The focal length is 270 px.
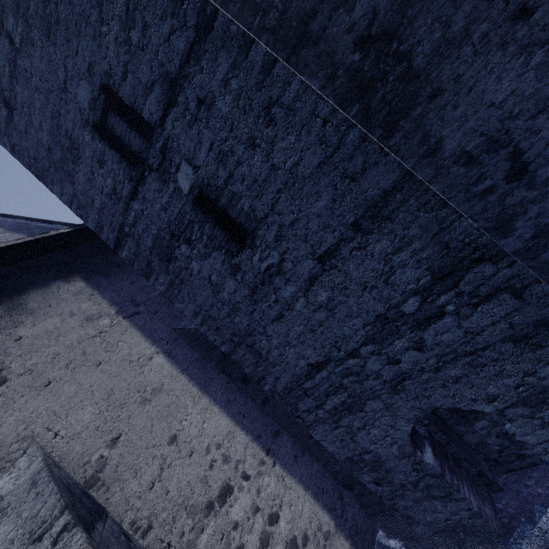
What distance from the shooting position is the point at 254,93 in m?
2.66

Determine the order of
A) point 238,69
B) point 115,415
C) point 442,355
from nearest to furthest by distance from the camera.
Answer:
point 238,69, point 442,355, point 115,415

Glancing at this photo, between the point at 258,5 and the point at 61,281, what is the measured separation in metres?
5.42

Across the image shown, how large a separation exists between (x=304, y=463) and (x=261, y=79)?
5.52 m

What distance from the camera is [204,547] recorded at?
3246 millimetres

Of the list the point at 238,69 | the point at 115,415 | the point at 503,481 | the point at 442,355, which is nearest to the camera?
the point at 238,69

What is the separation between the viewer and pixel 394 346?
309cm

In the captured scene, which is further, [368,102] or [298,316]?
[368,102]

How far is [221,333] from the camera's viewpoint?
4.06 metres

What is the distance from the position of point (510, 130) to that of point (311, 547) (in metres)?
6.53

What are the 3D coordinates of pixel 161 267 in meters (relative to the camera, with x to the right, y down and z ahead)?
(-1.65, -0.11, 4.02)

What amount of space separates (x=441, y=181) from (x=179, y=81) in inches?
157

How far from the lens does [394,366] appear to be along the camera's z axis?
3191 millimetres

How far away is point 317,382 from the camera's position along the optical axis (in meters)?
3.71

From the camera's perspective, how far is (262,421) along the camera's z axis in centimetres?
473

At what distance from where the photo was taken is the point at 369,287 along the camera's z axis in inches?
116

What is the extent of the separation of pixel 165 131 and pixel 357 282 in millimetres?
2774

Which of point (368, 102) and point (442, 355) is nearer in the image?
point (442, 355)

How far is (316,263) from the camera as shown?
10.1 ft

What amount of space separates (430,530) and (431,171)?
5.36m

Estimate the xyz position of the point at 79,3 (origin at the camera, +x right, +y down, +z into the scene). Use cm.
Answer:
(-212, -296, 299)

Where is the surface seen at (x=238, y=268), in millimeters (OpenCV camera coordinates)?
(-454, -82, 3502)
